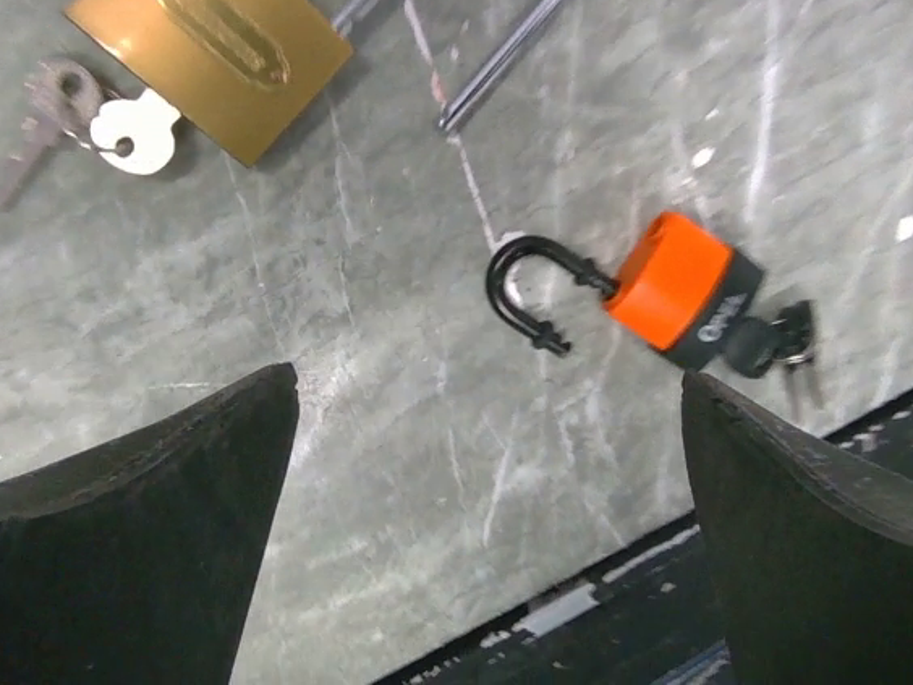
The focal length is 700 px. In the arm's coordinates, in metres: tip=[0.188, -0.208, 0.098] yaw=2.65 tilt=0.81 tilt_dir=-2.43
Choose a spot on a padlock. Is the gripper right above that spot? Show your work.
Padlock: pixel (191, 8)
Spot straight below the gripper: (406, 317)
Error right in the image: about -0.058 m
Error up in the image: about 0.086 m
Image right, in the arm's axes = (cos(yaw), sin(yaw)) = (cos(2.65), sin(2.65)) = (-0.882, 0.472)
Image up, in the arm's axes = (-sin(yaw), cos(yaw)) = (-0.472, -0.882)
Move = error right * image right + error up * image up = -0.058 * (-0.882, 0.472) + 0.086 * (-0.472, -0.882) = (0.011, -0.103) m
Goal = tip + move = (0.188, -0.208) + (0.011, -0.103) = (0.199, -0.311) m
Distance to move = sqrt(0.011^2 + (-0.103)^2) = 0.104 m
Lined up (within 0.02 m)? 0.104 >= 0.02, so no
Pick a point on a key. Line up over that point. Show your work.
Key: pixel (62, 86)
Spot straight below the gripper: (406, 317)
Error right in the image: about -0.092 m
Error up in the image: about 0.068 m
Image right, in the arm's axes = (cos(yaw), sin(yaw)) = (cos(2.65), sin(2.65)) = (-0.882, 0.472)
Image up, in the arm's axes = (-sin(yaw), cos(yaw)) = (-0.472, -0.882)
Move = error right * image right + error up * image up = -0.092 * (-0.882, 0.472) + 0.068 * (-0.472, -0.882) = (0.049, -0.103) m
Goal = tip + move = (0.188, -0.208) + (0.049, -0.103) = (0.237, -0.311) m
Distance to move = sqrt(0.049^2 + (-0.103)^2) = 0.114 m
Already lined up (within 0.02 m)? 0.114 >= 0.02, so no
